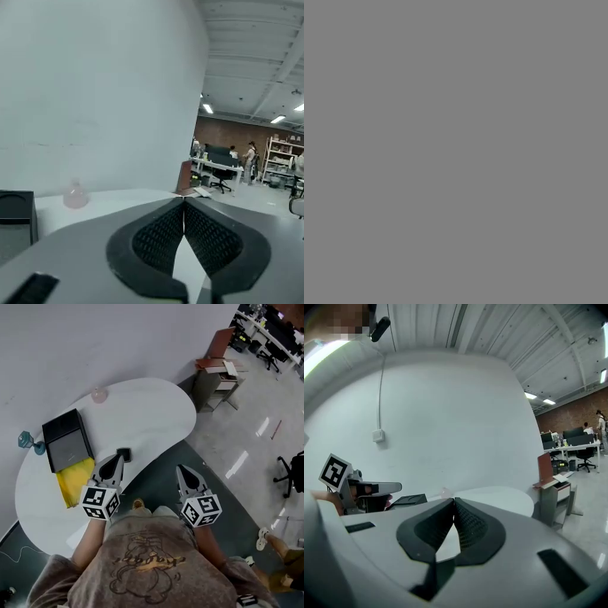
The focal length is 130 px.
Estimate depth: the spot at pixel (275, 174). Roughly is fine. around 3.7 meters
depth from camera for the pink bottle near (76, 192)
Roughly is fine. around 0.4 meters
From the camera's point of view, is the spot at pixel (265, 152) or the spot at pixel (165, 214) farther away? the spot at pixel (265, 152)
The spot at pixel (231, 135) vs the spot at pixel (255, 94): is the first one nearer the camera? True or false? false
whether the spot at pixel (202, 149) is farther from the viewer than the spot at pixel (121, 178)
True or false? true
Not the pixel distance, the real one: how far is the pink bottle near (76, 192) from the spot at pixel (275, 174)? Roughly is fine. around 5.8 meters
